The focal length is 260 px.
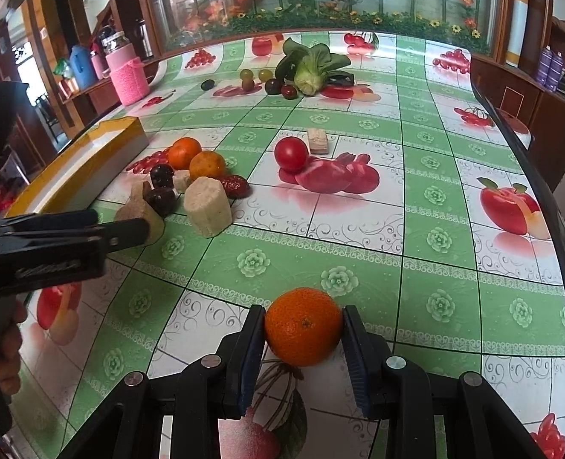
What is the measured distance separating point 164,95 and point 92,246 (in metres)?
0.487

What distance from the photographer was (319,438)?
9.7 cm

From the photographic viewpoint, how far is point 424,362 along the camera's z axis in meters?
0.112

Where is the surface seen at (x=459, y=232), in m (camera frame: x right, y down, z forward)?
(0.130, 0.001, 0.163)

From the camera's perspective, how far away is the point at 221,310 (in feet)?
0.492

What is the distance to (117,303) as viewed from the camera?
16.0 cm

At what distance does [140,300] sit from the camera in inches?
6.32

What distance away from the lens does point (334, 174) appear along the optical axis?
21.7 centimetres

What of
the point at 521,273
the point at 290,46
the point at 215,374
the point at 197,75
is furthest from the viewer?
the point at 197,75

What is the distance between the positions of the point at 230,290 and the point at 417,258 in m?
0.123

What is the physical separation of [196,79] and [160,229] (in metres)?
0.457

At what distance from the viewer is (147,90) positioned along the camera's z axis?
0.493 m

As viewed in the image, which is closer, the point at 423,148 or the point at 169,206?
the point at 169,206

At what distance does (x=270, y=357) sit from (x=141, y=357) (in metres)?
0.084

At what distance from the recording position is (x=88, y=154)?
1.145 ft

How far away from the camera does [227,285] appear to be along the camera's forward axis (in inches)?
6.35

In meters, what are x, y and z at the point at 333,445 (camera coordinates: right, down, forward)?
(0.023, 0.104, 0.093)

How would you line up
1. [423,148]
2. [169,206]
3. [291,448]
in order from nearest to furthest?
[291,448]
[169,206]
[423,148]

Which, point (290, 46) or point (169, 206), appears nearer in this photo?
point (169, 206)

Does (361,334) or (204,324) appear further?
(204,324)

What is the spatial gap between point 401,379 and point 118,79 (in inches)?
26.10

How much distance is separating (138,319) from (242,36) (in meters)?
1.338

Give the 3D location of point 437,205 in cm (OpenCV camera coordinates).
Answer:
(12.3, -2.1, 18.2)
